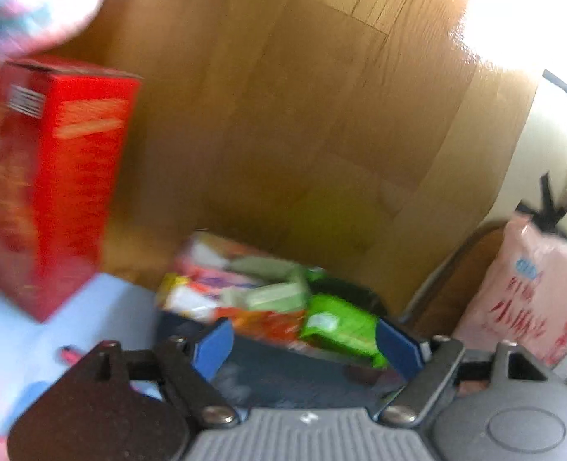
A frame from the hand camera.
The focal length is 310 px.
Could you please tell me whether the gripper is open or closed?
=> It is open.
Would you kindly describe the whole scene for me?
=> A dark box filled with colourful packets stands on a pale blue surface, in front of a brown wood-like panel. A red carton is on the left and a pink bag is on the right. Black gripper parts with blue tips reach in from the bottom of the view.
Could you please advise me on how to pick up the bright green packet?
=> Pinch it gently by its sides and lift it straight up, so that the wrapper and whatever is inside aren't crushed.
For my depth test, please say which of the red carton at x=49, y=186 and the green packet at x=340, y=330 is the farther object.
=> The green packet.
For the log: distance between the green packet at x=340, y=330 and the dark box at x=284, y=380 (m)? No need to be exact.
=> 0.07 meters.
